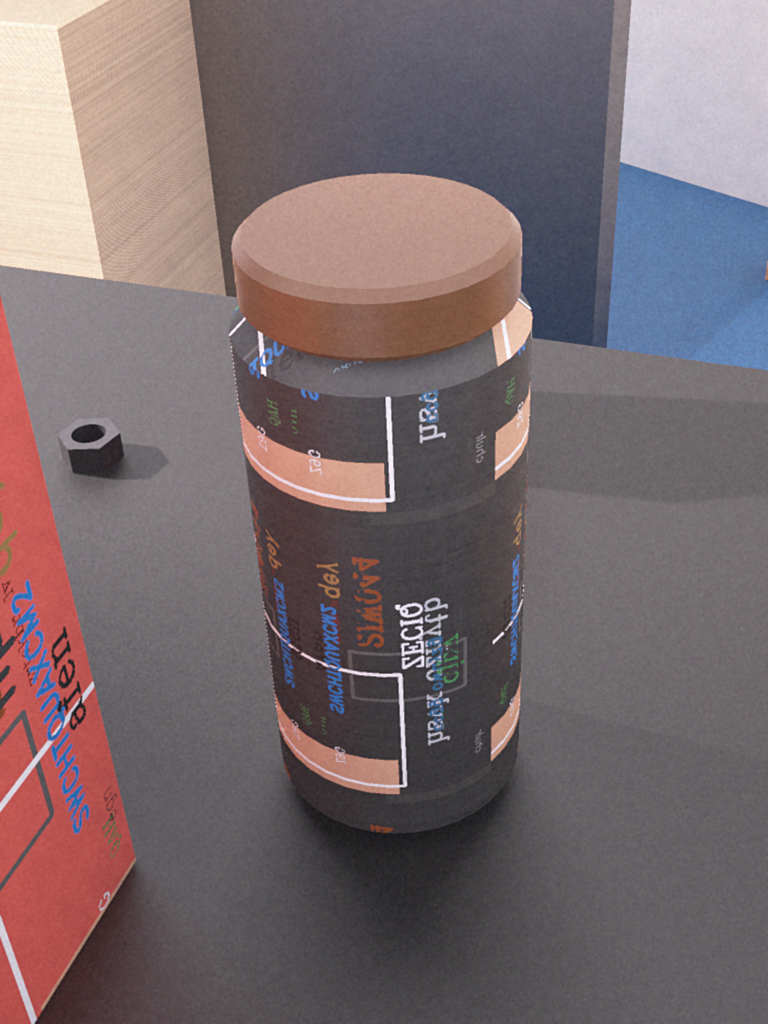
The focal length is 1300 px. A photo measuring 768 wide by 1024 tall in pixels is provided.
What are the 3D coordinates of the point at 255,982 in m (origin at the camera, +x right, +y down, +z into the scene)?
(-0.029, 0.105, 0.290)

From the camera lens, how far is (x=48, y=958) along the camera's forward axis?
0.931ft

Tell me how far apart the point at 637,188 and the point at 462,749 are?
278.8 cm

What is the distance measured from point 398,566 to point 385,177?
82 mm

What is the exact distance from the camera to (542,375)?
49.4cm

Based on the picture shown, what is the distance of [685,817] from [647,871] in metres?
0.02

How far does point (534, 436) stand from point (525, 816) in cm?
17.2

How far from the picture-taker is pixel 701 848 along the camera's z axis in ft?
1.03

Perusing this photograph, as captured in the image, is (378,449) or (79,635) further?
(79,635)

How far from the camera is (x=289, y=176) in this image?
198.0cm

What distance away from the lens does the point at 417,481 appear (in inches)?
9.94

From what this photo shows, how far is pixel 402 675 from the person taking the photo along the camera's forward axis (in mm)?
283

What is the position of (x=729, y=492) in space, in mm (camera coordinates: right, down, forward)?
(114, -6, 429)

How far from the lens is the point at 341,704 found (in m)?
0.29

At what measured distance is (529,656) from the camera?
370mm

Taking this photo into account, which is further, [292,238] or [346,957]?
[346,957]

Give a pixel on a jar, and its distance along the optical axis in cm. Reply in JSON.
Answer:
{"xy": [388, 488], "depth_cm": 25.3}

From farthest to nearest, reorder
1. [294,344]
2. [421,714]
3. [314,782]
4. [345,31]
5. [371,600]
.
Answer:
[345,31] > [314,782] > [421,714] > [371,600] > [294,344]
